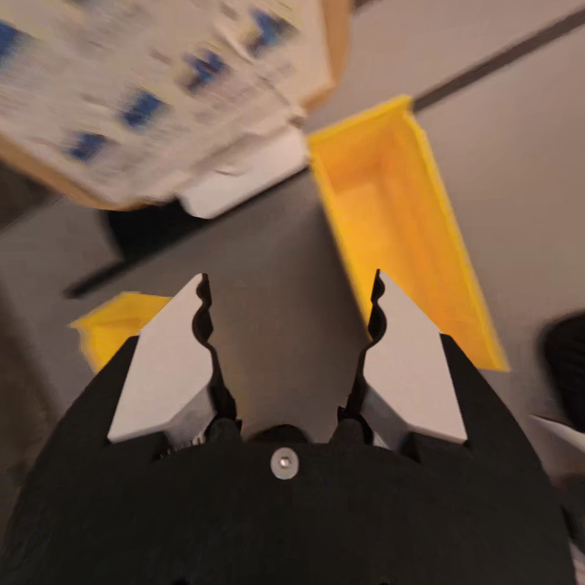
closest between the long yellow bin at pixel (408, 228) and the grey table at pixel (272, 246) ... the long yellow bin
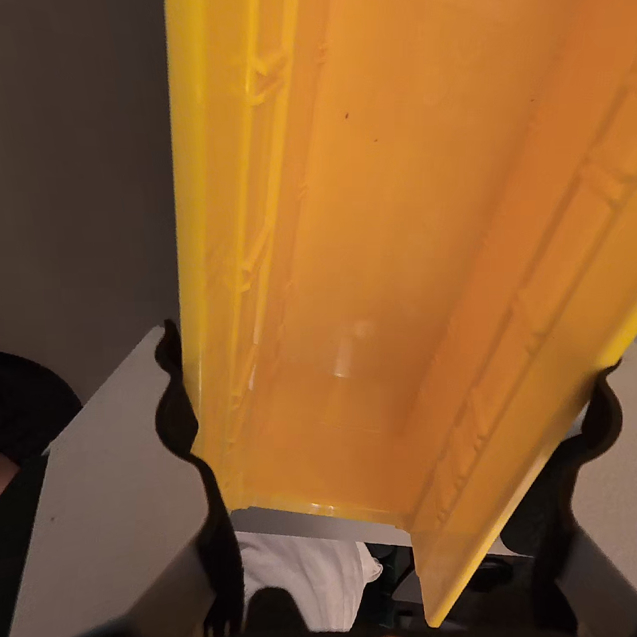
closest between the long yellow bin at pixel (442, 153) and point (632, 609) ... point (632, 609)
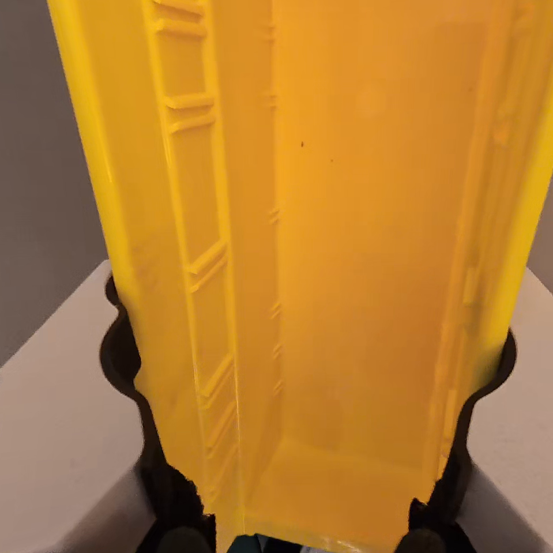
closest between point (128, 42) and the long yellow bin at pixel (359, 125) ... point (128, 42)
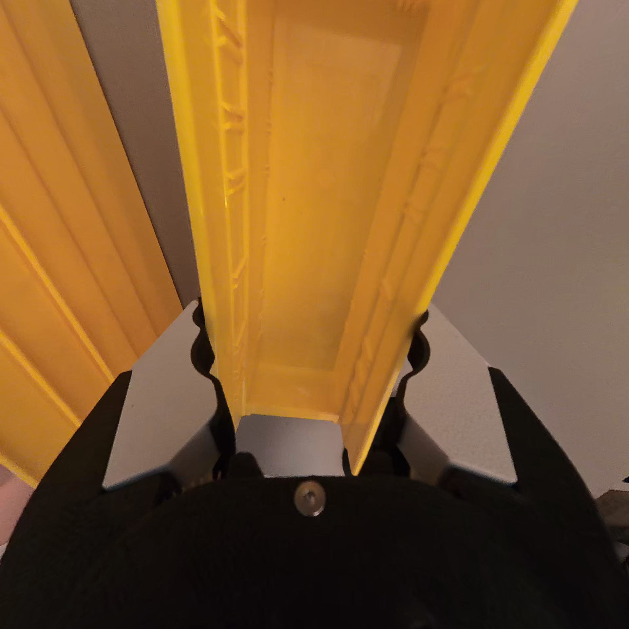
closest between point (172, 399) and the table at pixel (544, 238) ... point (172, 399)
